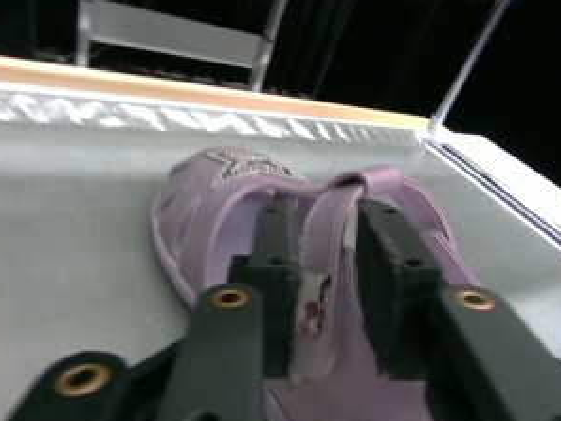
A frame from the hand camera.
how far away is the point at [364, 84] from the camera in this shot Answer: 1.68 meters
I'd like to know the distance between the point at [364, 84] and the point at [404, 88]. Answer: 0.16 meters
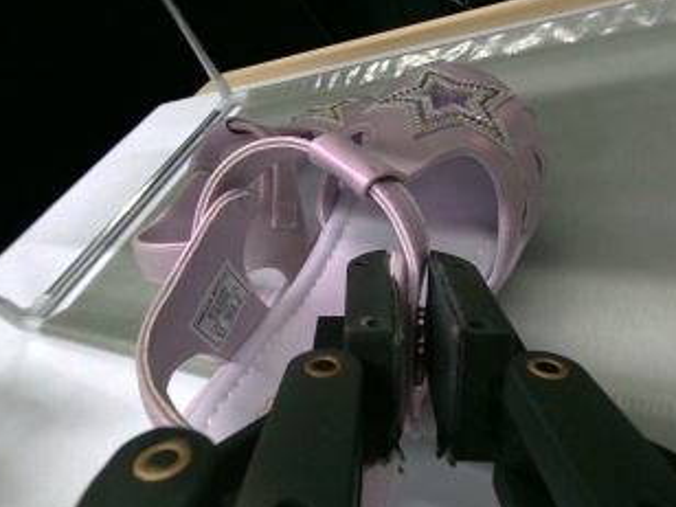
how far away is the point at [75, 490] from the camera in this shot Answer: 0.22 meters
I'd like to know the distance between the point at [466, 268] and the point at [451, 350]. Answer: 0.02 meters
